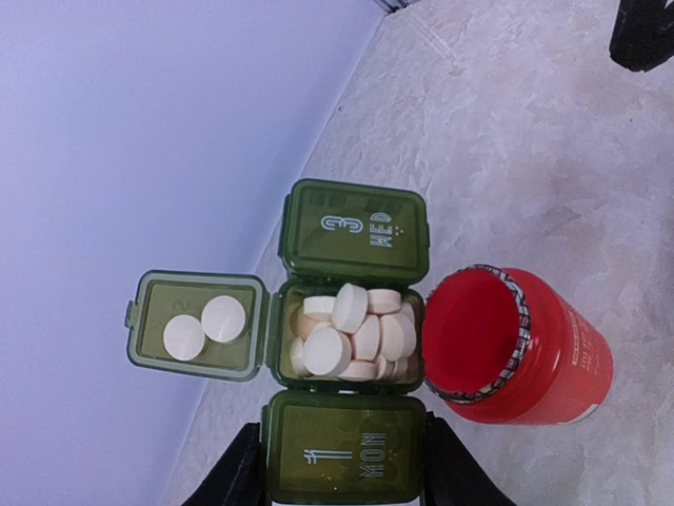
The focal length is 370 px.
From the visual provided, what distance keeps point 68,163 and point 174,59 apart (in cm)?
20.2

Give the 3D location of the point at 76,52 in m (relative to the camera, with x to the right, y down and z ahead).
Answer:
(-0.351, -0.270, 0.361)

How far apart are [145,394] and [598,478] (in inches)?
23.00

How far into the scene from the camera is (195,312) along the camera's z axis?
9.5 centimetres

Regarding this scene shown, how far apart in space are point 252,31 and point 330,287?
0.517 m

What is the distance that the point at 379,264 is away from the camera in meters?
0.099

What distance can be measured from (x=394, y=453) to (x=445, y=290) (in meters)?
0.054

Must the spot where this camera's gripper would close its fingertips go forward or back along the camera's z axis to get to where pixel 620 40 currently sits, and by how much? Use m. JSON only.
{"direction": "back", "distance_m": 0.026}

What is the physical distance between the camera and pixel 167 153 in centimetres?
46.0

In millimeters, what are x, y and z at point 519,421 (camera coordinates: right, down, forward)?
(59, 54, 102)

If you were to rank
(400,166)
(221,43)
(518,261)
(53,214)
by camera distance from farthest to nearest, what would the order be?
(221,43) > (53,214) > (400,166) > (518,261)

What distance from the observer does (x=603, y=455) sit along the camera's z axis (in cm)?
12.4

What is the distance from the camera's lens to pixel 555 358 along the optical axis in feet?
0.305

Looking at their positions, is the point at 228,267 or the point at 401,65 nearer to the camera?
the point at 401,65

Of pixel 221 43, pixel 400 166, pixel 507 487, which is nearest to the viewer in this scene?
pixel 507 487

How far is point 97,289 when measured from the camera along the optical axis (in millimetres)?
445

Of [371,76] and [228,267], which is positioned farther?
[228,267]

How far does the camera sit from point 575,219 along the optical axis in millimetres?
184

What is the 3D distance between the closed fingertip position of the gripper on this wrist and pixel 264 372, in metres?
0.320

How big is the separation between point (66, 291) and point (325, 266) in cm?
49.9

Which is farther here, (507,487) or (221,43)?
(221,43)

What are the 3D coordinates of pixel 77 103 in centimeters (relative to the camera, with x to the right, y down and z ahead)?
(-34.6, -19.8, 38.1)

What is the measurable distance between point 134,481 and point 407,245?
69.9cm

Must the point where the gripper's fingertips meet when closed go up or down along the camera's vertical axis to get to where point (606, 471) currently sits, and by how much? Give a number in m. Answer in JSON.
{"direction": "down", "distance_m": 0.050}

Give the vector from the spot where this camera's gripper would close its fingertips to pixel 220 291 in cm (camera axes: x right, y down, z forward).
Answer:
(-3.3, -4.0, 0.4)

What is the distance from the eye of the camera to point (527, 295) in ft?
0.316

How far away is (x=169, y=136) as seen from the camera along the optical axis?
0.456 meters
